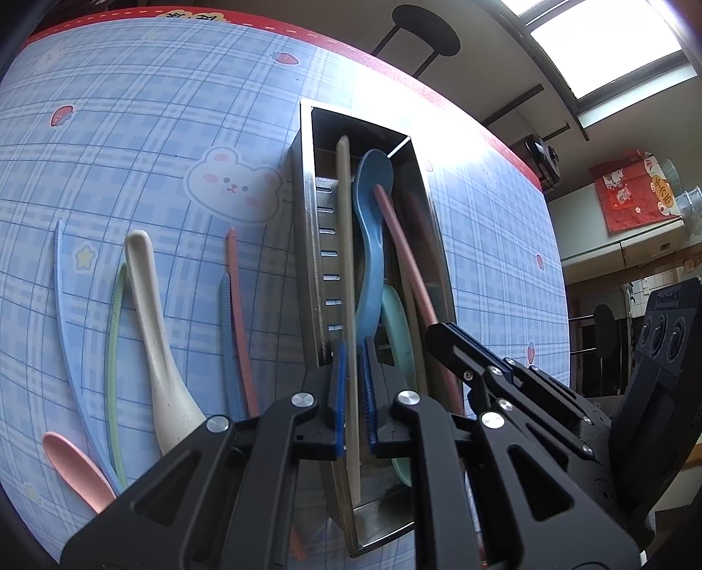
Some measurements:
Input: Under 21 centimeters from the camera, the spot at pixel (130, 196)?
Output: Yes.
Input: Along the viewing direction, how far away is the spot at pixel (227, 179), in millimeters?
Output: That's 153 millimeters.
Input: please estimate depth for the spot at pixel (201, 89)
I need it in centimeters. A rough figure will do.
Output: I'd estimate 15 centimeters.
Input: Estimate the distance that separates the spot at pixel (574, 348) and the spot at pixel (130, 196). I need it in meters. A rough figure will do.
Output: Around 3.59 meters, point to point.
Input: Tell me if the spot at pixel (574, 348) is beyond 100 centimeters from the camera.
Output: Yes.
